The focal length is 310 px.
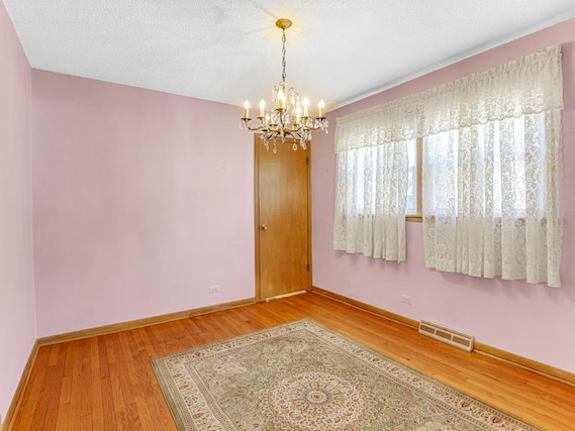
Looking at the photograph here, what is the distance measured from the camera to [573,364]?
7.46ft

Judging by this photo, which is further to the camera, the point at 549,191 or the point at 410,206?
the point at 410,206

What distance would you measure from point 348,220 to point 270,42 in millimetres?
2292

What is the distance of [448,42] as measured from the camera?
2.62m

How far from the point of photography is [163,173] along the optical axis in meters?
3.52

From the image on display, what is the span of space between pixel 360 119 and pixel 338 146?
47 cm

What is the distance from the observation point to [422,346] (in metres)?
2.89

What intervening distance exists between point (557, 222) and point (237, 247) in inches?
126

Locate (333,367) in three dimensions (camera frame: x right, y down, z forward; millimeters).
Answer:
(374, 1238, 2507)

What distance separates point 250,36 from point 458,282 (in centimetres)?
284

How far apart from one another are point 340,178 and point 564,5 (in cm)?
249

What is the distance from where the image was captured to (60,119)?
295cm

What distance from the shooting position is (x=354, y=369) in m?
2.47

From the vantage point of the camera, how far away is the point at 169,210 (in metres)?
3.56

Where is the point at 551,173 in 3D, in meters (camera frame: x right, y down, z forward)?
(1.93, -0.31, 2.30)

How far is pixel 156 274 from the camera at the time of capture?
348cm

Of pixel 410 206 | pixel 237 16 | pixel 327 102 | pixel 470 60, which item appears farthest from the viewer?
pixel 327 102

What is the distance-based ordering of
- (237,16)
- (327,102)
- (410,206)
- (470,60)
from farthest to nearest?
(327,102) → (410,206) → (470,60) → (237,16)

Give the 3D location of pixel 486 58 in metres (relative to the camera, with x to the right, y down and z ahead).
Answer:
(1.71, -1.36, 2.70)

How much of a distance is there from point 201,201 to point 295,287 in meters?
1.90

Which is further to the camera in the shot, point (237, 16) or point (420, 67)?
point (420, 67)

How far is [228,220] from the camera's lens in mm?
4001
